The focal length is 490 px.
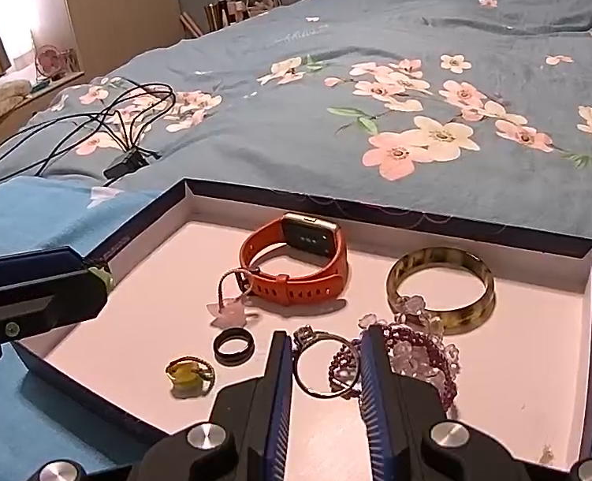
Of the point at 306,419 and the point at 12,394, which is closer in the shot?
the point at 306,419

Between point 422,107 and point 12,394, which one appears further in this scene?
point 422,107

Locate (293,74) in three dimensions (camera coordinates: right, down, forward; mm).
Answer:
(-6, -293, 824)

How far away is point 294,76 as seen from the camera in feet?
2.623

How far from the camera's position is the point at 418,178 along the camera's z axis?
49.8 cm

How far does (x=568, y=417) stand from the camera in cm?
18.6

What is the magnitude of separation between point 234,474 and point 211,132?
2.024ft

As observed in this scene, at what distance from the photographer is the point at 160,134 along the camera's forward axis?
0.858 metres

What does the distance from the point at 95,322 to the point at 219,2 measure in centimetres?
246.0

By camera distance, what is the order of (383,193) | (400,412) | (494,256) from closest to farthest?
1. (400,412)
2. (494,256)
3. (383,193)

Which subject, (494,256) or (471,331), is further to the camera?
(494,256)

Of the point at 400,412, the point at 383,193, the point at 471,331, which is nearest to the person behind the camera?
the point at 400,412

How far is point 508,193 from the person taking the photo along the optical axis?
1.519 ft

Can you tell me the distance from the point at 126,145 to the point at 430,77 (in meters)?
0.553

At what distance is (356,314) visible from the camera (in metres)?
0.267

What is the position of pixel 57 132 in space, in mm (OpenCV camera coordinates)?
(-502, -221, 912)

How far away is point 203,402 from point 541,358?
0.172 meters

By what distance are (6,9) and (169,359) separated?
2736 millimetres

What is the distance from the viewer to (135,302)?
0.304 metres

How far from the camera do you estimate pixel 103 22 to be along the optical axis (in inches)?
91.44

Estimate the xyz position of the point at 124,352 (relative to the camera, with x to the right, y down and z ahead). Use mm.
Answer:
(-101, 66, 267)

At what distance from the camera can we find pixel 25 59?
230.0 centimetres

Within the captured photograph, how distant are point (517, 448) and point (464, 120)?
0.517 meters
